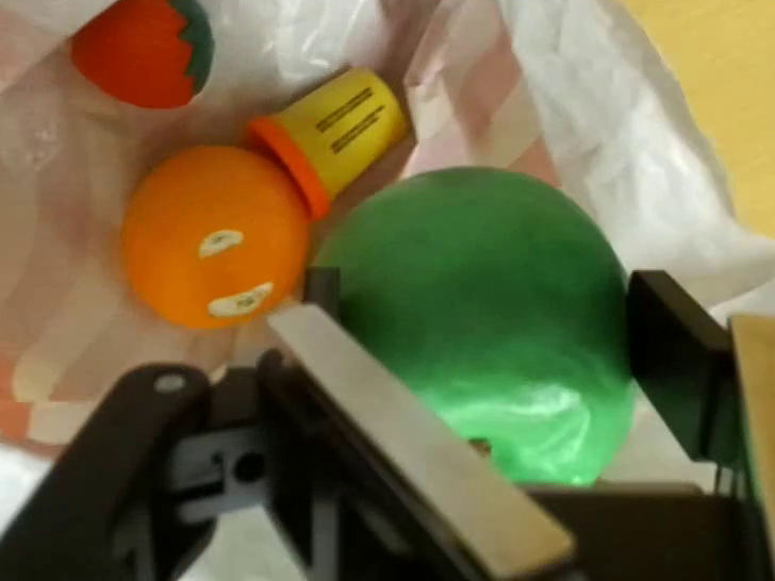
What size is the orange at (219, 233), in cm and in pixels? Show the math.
True size ≈ 8.5 cm
Opposite edges: (122, 274), (304, 199)
Size in pixels = √((304 − 122)² + (274 − 199)²) = 197 px
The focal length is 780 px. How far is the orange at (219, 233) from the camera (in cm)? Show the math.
Depth = focal length × true size ÷ size in pixels = 780 × 8.5 ÷ 197 = 33.7 cm
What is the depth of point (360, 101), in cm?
33.8
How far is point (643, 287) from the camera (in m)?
0.16
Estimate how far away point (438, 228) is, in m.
0.16
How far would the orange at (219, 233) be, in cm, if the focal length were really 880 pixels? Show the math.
Depth = focal length × true size ÷ size in pixels = 880 × 8.5 ÷ 197 = 38.0 cm
